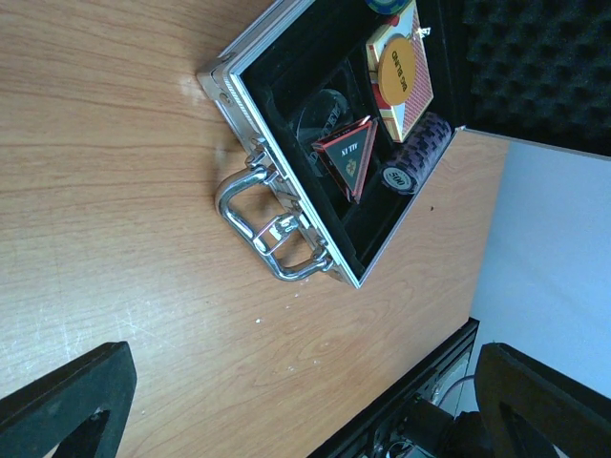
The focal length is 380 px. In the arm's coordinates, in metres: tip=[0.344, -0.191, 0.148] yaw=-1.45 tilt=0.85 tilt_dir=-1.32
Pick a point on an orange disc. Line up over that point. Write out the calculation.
Orange disc: at (393, 72)
Where the gripper would land: (97, 240)
Offset right in the picture ≈ 0.211 m
Offset up in the picture ≈ 0.083 m
Picture right, in the arm's axes = (cos(yaw), sin(yaw)) = (cos(-1.45), sin(-1.45)) = (0.121, -0.993)
Picture up, in the arm's axes = (-sin(yaw), cos(yaw)) = (0.993, 0.121)
Move = offset right × picture right + offset up × picture up = 0.211 × (0.121, -0.993) + 0.083 × (0.993, 0.121) = (0.108, -0.199) m
New position = tip + move = (0.344, -0.191) + (0.108, -0.199) = (0.452, -0.390) m
Distance to move = √(0.108² + (-0.199)²) = 0.226 m
Already lined up (within 0.02 m)? 0.226 ≥ 0.02, so no
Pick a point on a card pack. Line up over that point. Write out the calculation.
Card pack: at (415, 105)
Where the gripper would land: (97, 240)
Offset right in the picture ≈ 0.258 m
Offset up in the picture ≈ 0.059 m
Picture right, in the arm's axes = (cos(yaw), sin(yaw)) = (cos(-1.45), sin(-1.45)) = (0.121, -0.993)
Picture up, in the arm's axes = (-sin(yaw), cos(yaw)) = (0.993, 0.121)
Move = offset right × picture right + offset up × picture up = 0.258 × (0.121, -0.993) + 0.059 × (0.993, 0.121) = (0.090, -0.249) m
New position = tip + move = (0.344, -0.191) + (0.090, -0.249) = (0.434, -0.440) m
Distance to move = √(0.090² + (-0.249)²) = 0.265 m
Already lined up (within 0.02 m)? 0.265 ≥ 0.02, so no
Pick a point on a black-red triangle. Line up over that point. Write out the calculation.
Black-red triangle: at (348, 162)
Where the gripper would land: (97, 240)
Offset right in the picture ≈ 0.174 m
Offset up in the picture ≈ 0.019 m
Picture right, in the arm's axes = (cos(yaw), sin(yaw)) = (cos(-1.45), sin(-1.45)) = (0.121, -0.993)
Picture up, in the arm's axes = (-sin(yaw), cos(yaw)) = (0.993, 0.121)
Move = offset right × picture right + offset up × picture up = 0.174 × (0.121, -0.993) + 0.019 × (0.993, 0.121) = (0.040, -0.170) m
New position = tip + move = (0.344, -0.191) + (0.040, -0.170) = (0.384, -0.361) m
Distance to move = √(0.040² + (-0.170)²) = 0.175 m
Already lined up (within 0.02 m)? 0.175 ≥ 0.02, so no
